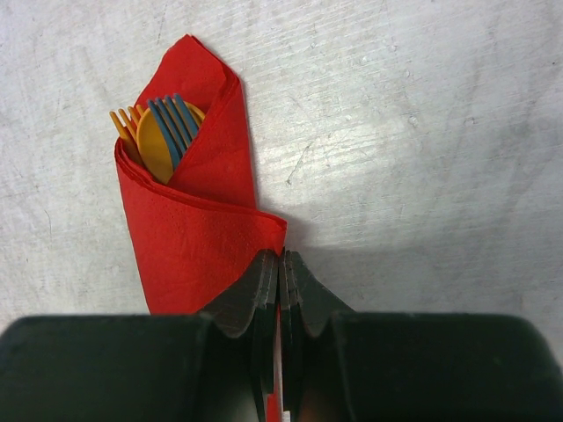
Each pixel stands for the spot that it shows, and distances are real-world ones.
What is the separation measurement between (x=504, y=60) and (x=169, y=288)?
0.17 m

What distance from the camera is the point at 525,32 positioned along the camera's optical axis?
0.382 feet

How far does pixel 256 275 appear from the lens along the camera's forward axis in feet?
0.35

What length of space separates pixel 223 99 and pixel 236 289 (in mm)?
95

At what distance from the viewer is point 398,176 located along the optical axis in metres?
0.14

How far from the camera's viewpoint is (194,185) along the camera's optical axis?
160 mm

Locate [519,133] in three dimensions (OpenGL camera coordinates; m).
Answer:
(0.085, 0.027, -0.121)

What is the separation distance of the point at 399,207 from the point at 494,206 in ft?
0.11

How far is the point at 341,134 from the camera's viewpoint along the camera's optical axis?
0.14m

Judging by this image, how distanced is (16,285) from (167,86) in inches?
7.61

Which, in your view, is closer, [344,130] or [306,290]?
[306,290]

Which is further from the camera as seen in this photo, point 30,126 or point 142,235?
point 30,126

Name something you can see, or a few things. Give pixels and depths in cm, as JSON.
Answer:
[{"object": "utensils", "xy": [161, 134], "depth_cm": 16.0}, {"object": "paper napkin", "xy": [189, 237], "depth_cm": 16.0}]

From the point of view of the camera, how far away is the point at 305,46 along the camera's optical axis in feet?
0.48

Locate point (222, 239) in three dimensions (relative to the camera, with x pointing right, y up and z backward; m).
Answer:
(-0.026, -0.014, -0.158)

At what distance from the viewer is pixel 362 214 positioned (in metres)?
0.15

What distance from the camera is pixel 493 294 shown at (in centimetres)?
13.1
